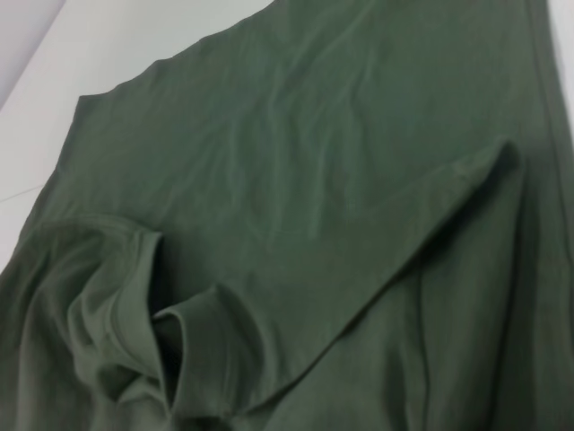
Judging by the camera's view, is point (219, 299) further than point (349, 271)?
Yes

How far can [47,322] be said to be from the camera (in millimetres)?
440

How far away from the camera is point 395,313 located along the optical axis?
0.255 m

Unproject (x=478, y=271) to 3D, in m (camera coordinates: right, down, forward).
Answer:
(0.082, 0.024, 0.242)

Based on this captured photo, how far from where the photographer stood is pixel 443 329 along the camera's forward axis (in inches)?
9.31

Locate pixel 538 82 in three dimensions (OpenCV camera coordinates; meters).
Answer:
(0.128, -0.071, 0.286)

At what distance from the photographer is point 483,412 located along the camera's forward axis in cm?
21.1

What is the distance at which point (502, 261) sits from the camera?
0.238 meters

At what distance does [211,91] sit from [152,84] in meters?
0.118

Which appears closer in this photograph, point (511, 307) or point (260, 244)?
point (511, 307)

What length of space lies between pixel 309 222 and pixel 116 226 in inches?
8.26

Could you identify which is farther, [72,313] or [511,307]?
[72,313]

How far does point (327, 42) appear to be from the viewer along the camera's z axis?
426 millimetres

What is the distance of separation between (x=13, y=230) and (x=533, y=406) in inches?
22.32

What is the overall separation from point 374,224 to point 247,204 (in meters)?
0.109

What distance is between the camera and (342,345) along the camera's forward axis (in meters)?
0.263

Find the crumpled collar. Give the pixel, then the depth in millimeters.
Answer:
[117, 306], 394 millimeters

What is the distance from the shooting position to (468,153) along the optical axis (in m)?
0.283

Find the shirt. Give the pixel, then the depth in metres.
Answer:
[314,180], 0.344 metres
